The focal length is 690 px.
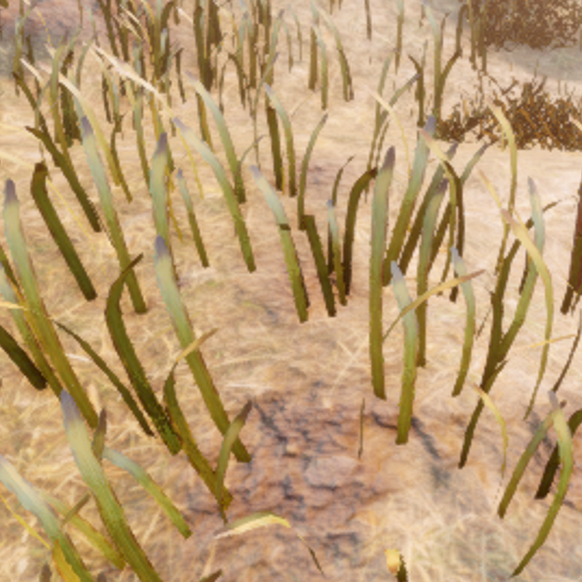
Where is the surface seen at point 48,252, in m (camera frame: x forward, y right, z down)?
(4.92, -1.51, -0.19)

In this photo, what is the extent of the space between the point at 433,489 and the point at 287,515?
1.94 feet

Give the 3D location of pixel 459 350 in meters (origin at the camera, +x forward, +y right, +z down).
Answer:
(3.54, 0.88, 0.32)

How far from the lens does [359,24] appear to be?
10.4 metres

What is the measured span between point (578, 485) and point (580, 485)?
0.01 metres

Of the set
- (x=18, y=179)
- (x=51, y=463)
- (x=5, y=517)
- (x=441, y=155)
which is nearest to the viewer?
(x=5, y=517)

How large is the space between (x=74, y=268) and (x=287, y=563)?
2374 mm

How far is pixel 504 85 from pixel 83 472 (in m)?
8.44

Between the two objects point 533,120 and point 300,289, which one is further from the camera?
point 533,120

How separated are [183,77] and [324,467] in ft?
24.7

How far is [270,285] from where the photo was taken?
13.9ft

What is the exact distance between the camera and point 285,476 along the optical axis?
9.30 ft

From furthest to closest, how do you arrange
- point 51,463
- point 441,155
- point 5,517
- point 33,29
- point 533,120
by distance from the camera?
point 33,29 > point 533,120 > point 441,155 > point 51,463 > point 5,517

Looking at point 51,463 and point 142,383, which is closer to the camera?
point 142,383

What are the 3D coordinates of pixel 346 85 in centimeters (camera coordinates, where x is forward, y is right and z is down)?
(909, 75, -241)

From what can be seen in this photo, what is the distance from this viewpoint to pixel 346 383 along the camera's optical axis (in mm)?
3323

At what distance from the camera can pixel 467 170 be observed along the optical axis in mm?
4062

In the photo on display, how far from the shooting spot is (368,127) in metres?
8.64

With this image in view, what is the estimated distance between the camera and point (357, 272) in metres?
4.32

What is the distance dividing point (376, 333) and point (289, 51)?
7190 mm

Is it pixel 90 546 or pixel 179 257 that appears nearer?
pixel 90 546

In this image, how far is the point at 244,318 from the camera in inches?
158

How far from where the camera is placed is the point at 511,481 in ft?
8.04
